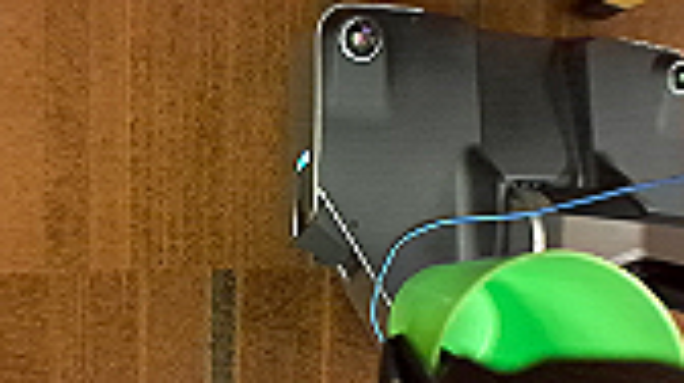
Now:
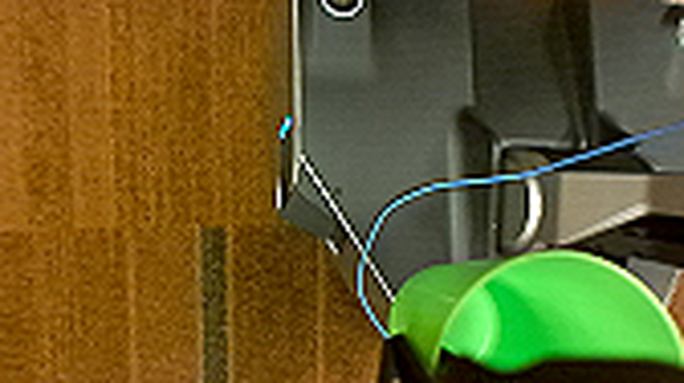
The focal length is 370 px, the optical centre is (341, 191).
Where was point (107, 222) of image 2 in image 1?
[122, 264]
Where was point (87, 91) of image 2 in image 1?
[107, 139]
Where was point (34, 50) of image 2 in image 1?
[58, 101]
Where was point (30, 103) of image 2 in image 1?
[52, 151]
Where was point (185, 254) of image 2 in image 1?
[196, 295]
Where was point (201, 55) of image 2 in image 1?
[217, 104]
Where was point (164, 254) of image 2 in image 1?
[176, 295]
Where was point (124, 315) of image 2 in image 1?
[135, 356]
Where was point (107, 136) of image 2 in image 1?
[125, 181]
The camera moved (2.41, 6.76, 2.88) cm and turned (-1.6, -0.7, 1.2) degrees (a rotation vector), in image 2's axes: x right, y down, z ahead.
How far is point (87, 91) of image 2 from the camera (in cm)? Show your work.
In image 1: (107, 139)
Lens distortion: small
Corrected for the turn = (107, 139) rotated by (1.6, 0.7, -1.2) degrees = (111, 134)
Parallax in y = 134 - 91 = 43 px
Pixels from centre = 134 - 191 = -57 px
Depth = (focal length × move down - pixels from centre × move ahead) / parallax = (370 × 6.76 - (-57) × 2.88) / 43 = (2501.2 - (-164.16)) / 43 = 2665.36 / 43 = 62.0 cm
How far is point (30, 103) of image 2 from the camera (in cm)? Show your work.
In image 1: (52, 151)
Lens distortion: small
Corrected for the turn = (52, 151) rotated by (1.6, 0.7, -1.2) degrees = (57, 147)
Parallax in y = 147 - 103 = 44 px
Pixels from centre = 147 - 191 = -44 px
Depth = (focal length × move down - pixels from centre × move ahead) / parallax = (370 × 6.76 - (-44) × 2.88) / 44 = (2501.2 - (-126.72)) / 44 = 2627.92 / 44 = 59.7 cm
